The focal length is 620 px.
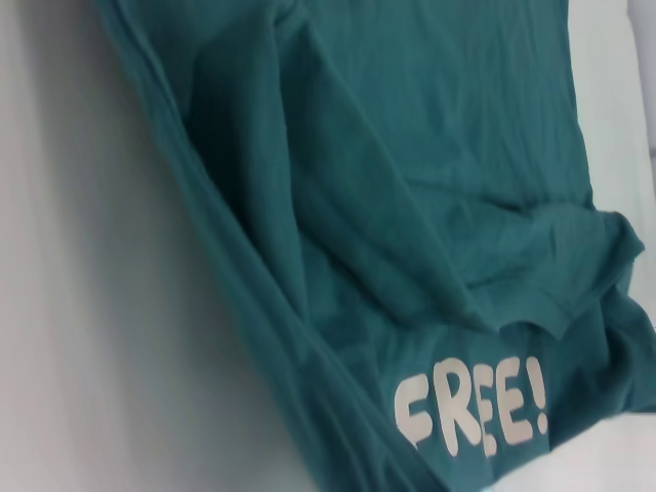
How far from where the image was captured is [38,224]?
0.196 meters

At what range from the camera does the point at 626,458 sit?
0.603 meters

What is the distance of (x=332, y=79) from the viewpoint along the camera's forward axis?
0.996 ft

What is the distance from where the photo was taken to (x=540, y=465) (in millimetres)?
451

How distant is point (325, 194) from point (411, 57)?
0.123 m

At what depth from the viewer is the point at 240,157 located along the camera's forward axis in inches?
9.97

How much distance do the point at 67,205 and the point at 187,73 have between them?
0.237 feet

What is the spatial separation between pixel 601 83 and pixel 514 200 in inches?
12.08

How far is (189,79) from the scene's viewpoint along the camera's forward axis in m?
0.242

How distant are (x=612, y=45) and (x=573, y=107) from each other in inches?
8.59

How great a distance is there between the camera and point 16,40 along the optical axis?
0.194 m

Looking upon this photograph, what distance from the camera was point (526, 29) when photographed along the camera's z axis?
51.2 cm

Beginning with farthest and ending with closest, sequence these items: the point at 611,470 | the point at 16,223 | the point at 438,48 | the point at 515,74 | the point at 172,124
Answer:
the point at 611,470
the point at 515,74
the point at 438,48
the point at 172,124
the point at 16,223

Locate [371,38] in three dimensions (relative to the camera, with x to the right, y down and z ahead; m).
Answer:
(0.027, -0.116, 0.343)

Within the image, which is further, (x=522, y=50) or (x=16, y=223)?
(x=522, y=50)

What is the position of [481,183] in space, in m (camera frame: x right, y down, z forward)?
(0.107, -0.045, 0.422)

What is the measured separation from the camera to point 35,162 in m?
0.196

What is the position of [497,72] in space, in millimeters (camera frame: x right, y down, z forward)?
(130, -132, 465)

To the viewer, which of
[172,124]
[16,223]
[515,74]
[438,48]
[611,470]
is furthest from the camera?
[611,470]

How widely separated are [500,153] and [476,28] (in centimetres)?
9.0

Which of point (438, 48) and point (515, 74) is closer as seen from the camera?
point (438, 48)

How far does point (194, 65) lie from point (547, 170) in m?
0.356

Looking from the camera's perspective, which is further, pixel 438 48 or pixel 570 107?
pixel 570 107
